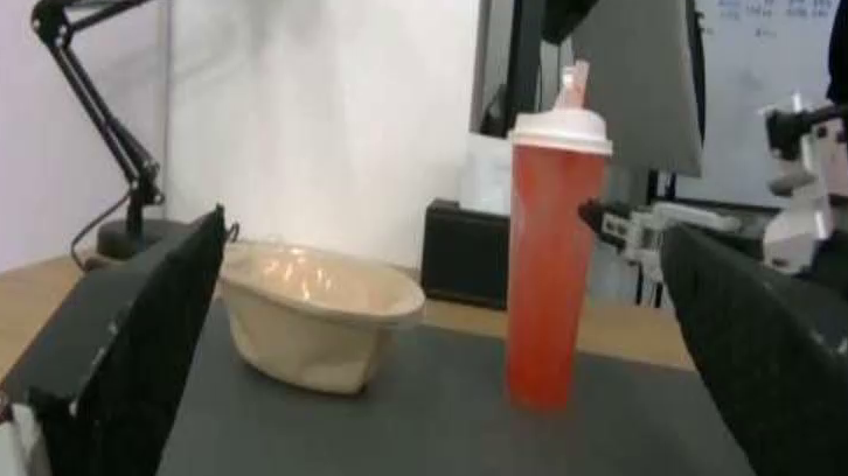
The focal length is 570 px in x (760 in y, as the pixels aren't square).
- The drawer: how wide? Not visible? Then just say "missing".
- missing
